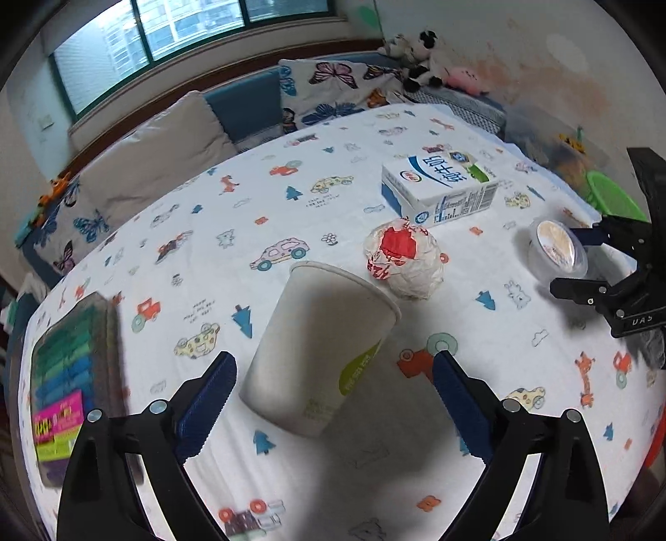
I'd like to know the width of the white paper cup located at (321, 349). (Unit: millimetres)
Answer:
About 55 mm.
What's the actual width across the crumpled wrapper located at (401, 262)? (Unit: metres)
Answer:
roughly 0.064 m
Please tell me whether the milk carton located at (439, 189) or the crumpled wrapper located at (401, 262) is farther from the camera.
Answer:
The milk carton sits farther back.
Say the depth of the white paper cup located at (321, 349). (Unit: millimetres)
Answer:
Roughly 119 mm from the viewpoint.
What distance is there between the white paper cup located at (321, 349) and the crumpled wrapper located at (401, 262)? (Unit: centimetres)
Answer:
roughly 7.8 cm
